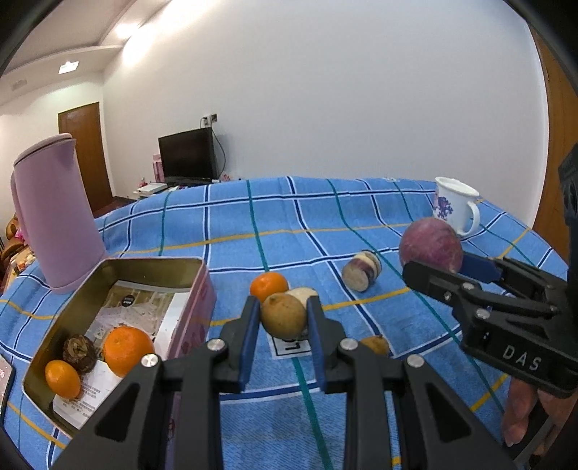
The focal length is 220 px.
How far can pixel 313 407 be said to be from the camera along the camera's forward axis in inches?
4.90

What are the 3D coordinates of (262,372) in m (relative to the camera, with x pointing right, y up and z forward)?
(-0.017, -0.098, 0.153)

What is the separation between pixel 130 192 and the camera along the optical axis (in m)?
2.792

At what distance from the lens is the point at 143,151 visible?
7.234 ft

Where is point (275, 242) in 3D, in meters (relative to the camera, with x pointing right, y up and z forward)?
(-0.012, 0.006, 0.318)

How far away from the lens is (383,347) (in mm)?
145

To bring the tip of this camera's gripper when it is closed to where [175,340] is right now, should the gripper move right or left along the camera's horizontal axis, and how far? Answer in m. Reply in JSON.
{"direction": "left", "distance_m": 0.073}

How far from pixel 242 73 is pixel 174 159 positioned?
1.009m

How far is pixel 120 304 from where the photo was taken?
0.203 meters

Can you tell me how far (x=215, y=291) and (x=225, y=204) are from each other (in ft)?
0.590

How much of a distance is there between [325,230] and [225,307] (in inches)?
8.13

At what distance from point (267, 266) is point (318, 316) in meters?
0.179

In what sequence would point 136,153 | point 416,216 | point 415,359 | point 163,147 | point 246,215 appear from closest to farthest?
point 415,359
point 246,215
point 416,216
point 163,147
point 136,153

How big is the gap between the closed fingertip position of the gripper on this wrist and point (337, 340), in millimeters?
53

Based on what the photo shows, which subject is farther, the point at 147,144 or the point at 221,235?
the point at 147,144

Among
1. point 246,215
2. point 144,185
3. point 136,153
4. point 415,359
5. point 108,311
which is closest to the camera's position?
point 415,359

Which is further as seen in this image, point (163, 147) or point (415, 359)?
point (163, 147)

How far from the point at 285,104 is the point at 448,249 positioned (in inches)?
59.23

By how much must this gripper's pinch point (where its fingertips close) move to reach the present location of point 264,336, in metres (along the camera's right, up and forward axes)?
(-0.017, -0.044, 0.054)

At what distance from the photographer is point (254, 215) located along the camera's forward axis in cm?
36.3

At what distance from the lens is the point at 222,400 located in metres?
0.130

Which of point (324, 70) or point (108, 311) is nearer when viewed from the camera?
point (108, 311)

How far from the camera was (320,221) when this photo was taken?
371 millimetres

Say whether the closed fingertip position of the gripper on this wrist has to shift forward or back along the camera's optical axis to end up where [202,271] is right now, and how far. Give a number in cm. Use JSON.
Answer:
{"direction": "forward", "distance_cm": 6.2}

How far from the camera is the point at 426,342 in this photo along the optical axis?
159 mm

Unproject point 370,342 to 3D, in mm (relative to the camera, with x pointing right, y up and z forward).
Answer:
(66, -72, 147)

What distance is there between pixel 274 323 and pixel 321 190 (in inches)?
12.92
